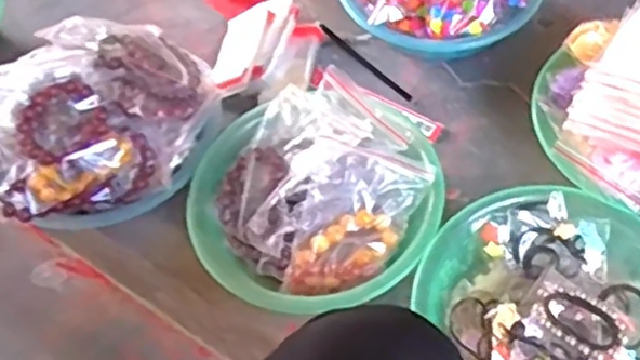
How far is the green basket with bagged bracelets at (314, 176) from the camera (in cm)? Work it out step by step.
Endpoints: (189, 191), (444, 191)
True size ≈ 24.7 cm
Size in the image = 444 − 189 = 255 px
Focal length ≈ 750 px
Depth = focal length × true size ÷ size in the image = 750 × 24.7 ÷ 255 = 72.6 cm
